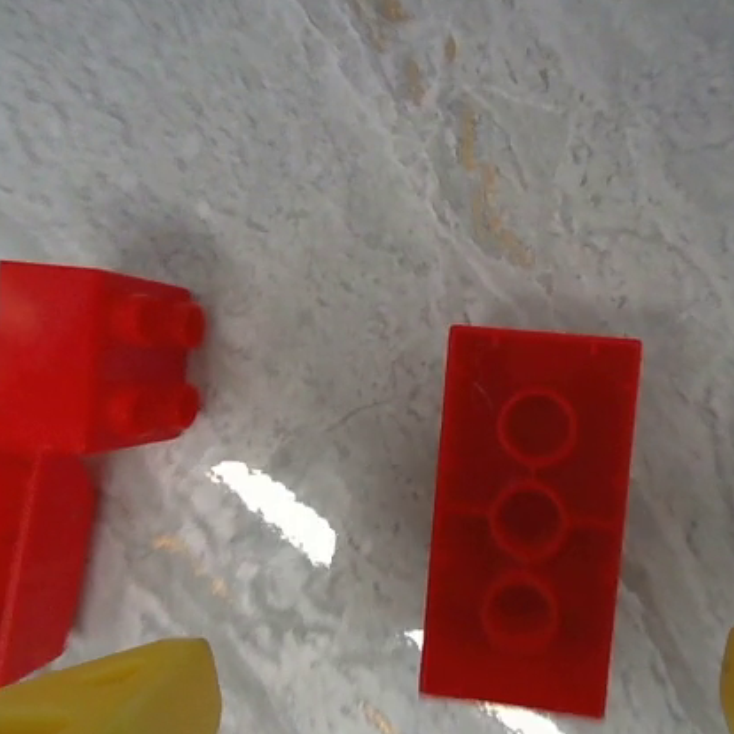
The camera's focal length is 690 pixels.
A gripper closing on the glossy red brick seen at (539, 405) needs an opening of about 3.2 cm.
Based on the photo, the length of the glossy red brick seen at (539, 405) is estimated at 6.2 cm.
